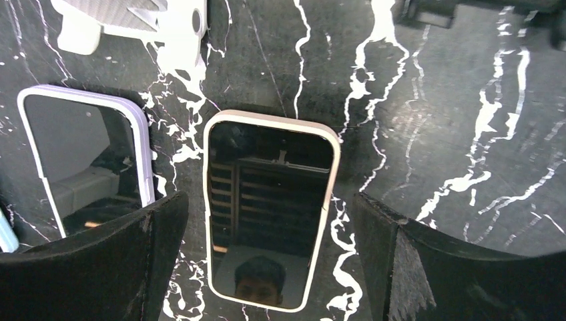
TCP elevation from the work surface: 3.1 cm
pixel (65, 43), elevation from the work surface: 2.2 cm
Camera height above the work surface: 15.2 cm
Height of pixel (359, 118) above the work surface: 0.0 cm
